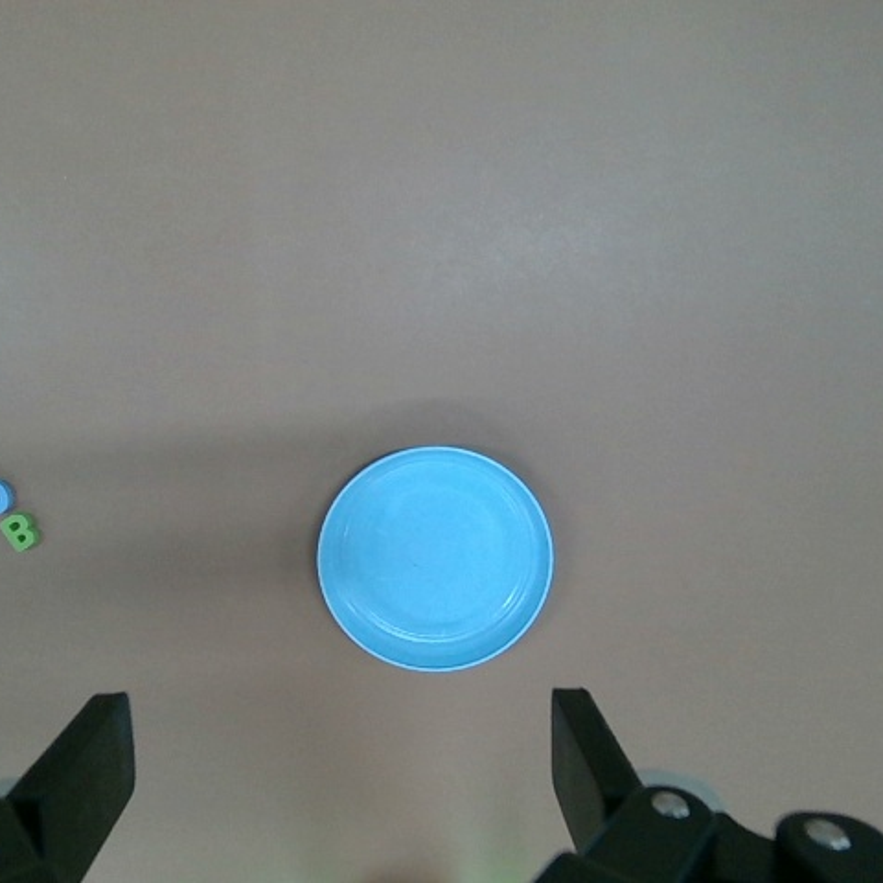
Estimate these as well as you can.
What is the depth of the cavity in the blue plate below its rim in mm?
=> 19 mm.
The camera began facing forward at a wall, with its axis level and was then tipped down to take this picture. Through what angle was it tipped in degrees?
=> 80°.
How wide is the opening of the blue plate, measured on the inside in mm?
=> 185 mm.
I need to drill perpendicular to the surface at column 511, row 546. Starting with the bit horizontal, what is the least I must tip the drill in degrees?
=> 77°.
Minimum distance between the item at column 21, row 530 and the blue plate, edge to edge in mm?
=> 249 mm.
